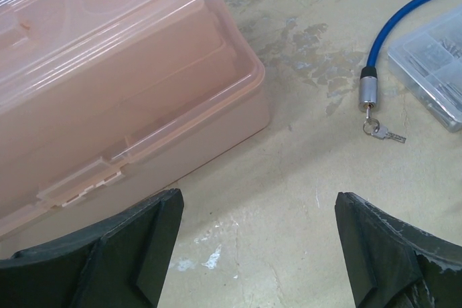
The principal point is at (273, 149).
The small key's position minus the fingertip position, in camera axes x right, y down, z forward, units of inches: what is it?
[5.6, -1.8, 8.3]

